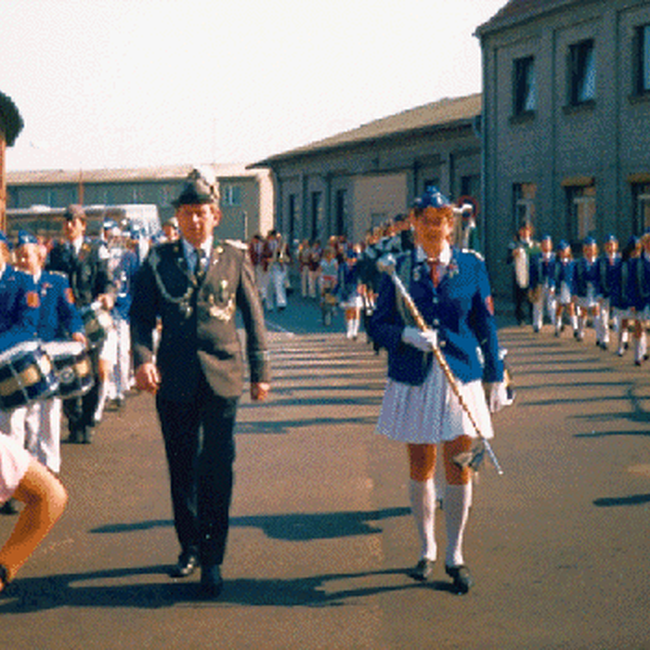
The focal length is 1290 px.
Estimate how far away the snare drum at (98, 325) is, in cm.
965.6
